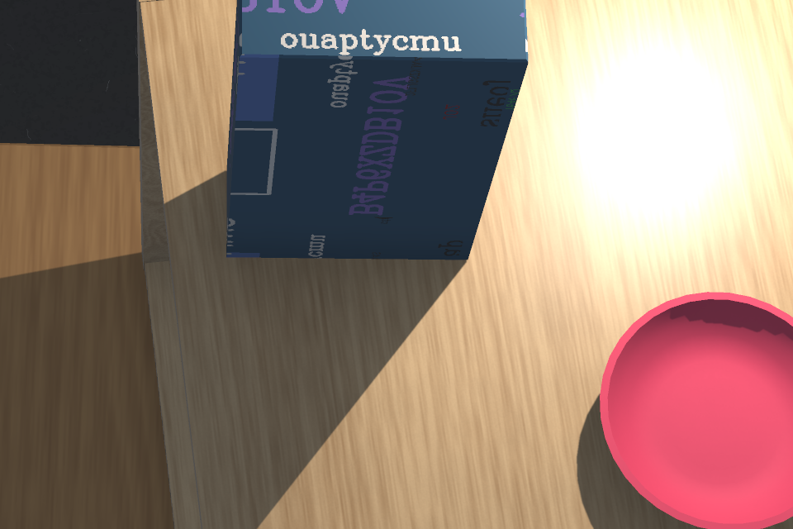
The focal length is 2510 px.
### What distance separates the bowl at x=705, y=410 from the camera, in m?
Measured from the camera, the bowl at x=705, y=410 is 0.96 meters away.

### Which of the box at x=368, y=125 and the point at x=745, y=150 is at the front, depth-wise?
The nearer to the camera, of the box at x=368, y=125 and the point at x=745, y=150, is the box at x=368, y=125.

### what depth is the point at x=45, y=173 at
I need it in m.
From the viewpoint of this photo, the point at x=45, y=173 is 1.30 meters away.

